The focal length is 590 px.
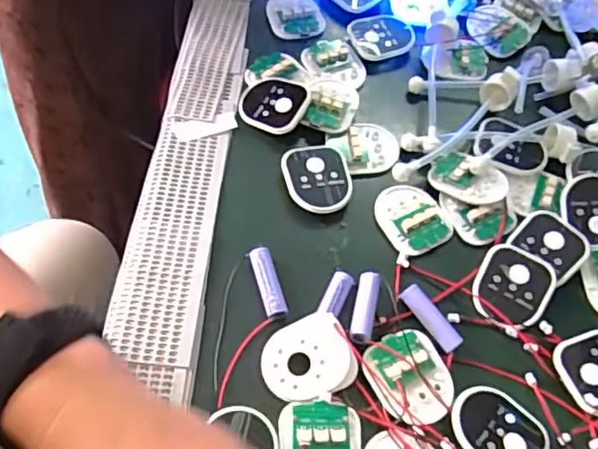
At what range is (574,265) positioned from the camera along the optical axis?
42.3cm

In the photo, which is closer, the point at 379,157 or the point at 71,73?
the point at 379,157

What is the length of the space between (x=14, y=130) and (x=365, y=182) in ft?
3.829

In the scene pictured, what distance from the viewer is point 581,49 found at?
0.509 metres

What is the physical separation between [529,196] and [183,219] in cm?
26.9

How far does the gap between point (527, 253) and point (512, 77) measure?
15.3 cm

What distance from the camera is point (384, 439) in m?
0.363

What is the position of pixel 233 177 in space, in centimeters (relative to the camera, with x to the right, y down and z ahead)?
(-5.0, -3.6, 45.3)

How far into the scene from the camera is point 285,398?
36.8 centimetres

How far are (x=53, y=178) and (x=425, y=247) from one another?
0.544 m

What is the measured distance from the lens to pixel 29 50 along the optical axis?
622mm

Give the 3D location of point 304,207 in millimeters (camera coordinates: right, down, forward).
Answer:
(4, -13, 439)

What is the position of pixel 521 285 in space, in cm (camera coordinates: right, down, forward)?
(15.6, 4.3, 41.3)

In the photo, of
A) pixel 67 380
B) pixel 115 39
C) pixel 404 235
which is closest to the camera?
pixel 67 380

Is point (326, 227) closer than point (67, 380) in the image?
No

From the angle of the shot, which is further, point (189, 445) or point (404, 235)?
point (404, 235)

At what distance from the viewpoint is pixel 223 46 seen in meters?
0.521

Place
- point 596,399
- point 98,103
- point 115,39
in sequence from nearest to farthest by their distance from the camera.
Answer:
point 596,399 → point 115,39 → point 98,103

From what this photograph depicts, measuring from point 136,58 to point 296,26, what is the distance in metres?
0.170

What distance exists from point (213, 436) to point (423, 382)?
155 mm

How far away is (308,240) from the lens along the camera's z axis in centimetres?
43.2

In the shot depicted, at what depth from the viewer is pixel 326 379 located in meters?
0.369

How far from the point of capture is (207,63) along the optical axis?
0.510m
